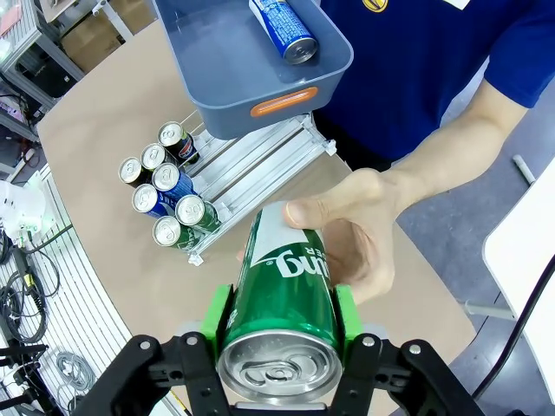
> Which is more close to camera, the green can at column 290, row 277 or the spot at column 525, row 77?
The closer one is the green can at column 290, row 277.
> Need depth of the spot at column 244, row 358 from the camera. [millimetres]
107 millimetres.
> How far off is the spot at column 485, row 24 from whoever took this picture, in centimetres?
Approximately 29.6 centimetres.
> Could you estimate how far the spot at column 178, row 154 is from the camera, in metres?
Looks like 0.592 metres.
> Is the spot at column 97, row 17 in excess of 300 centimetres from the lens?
no
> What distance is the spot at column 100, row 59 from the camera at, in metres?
Somewhere near 1.639 metres.
